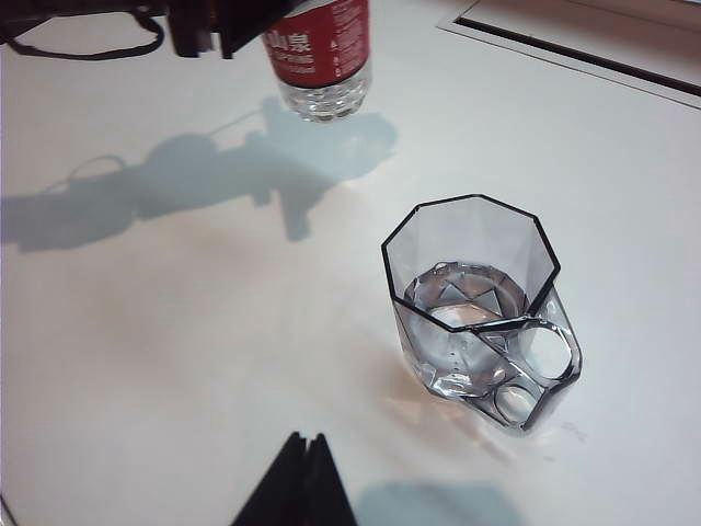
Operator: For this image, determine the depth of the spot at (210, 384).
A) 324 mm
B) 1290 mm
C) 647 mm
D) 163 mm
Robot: A
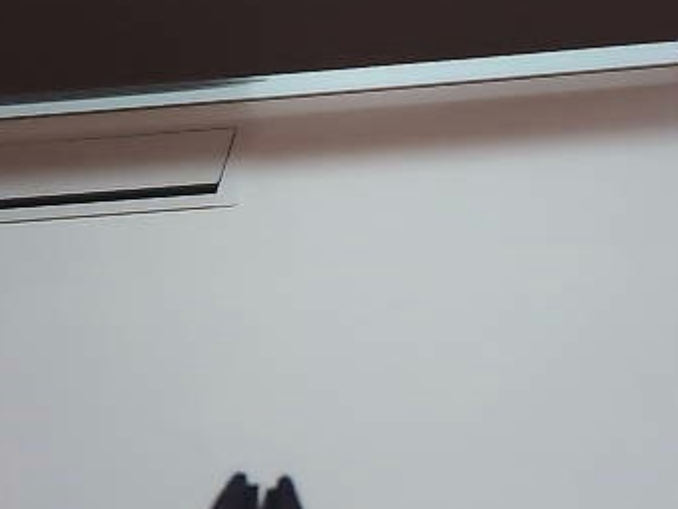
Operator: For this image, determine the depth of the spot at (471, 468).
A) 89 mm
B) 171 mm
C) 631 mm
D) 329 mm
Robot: D
